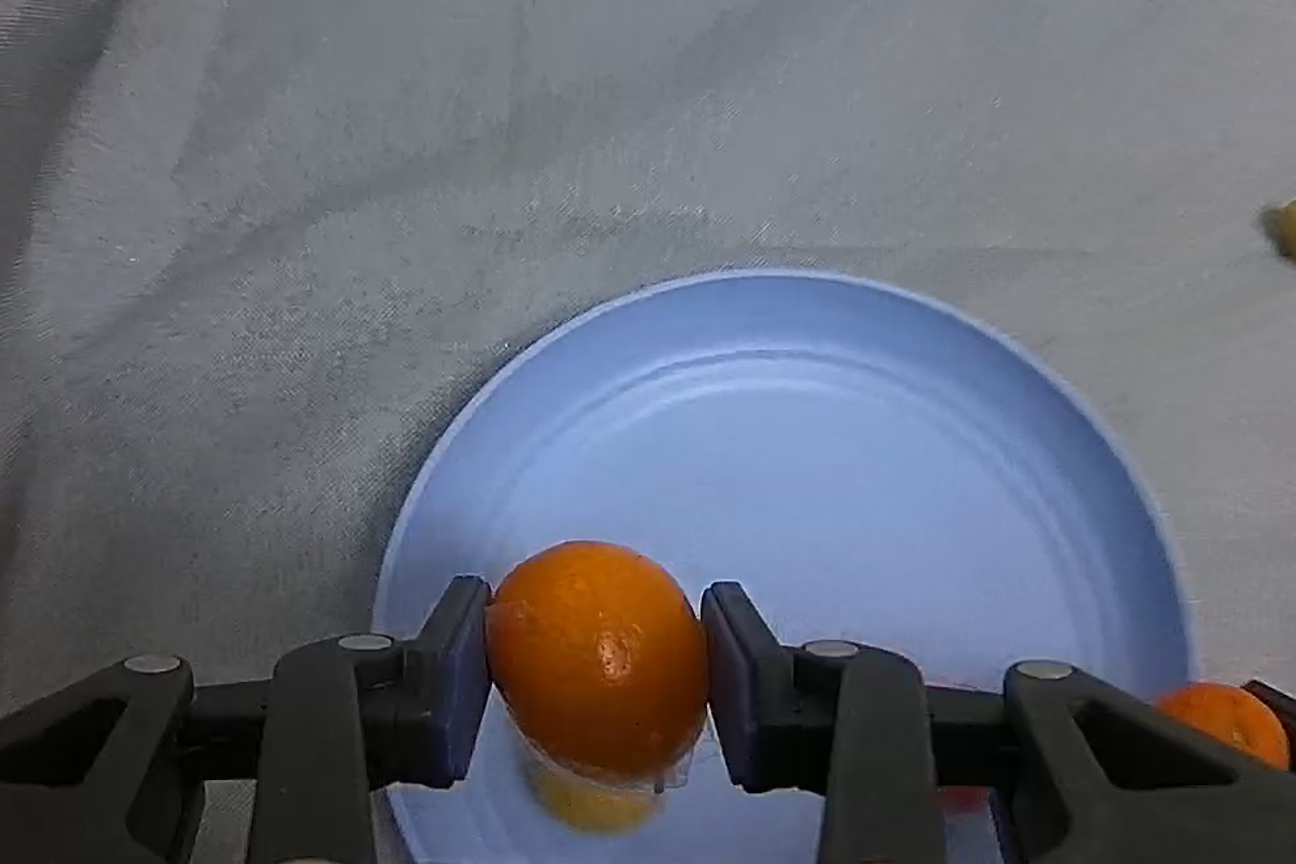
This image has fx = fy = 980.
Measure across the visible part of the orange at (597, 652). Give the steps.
Real span ~ 3.4 cm
Opposite edges: (597, 543), (597, 778)
Span in the image = 778 - 543 = 235 px
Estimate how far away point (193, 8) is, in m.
0.329
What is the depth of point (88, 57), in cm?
27.1
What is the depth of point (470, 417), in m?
0.227
